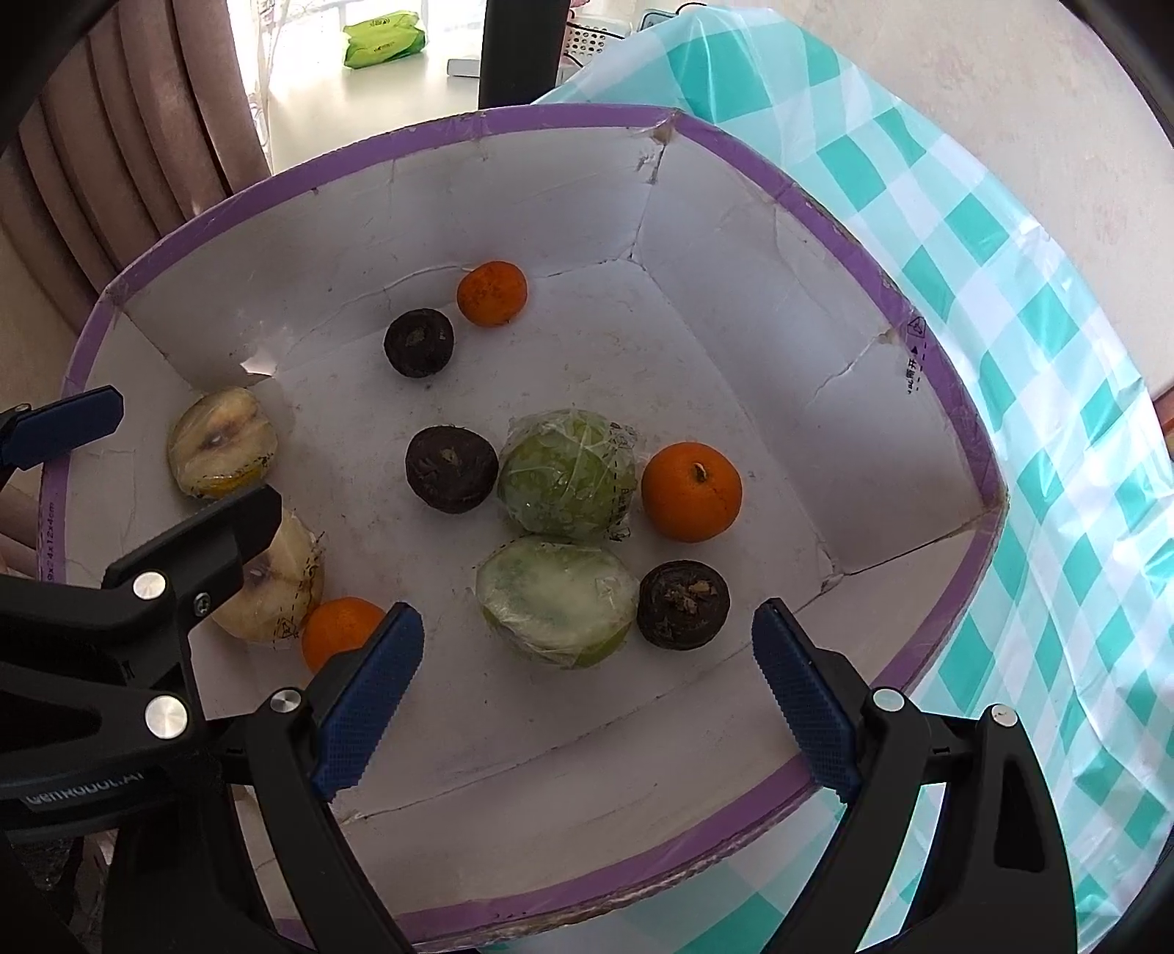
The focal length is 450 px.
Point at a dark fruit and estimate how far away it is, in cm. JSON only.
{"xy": [683, 604], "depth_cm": 17.9}
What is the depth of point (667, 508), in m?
0.192
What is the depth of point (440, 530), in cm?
20.3
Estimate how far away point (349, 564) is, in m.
0.191
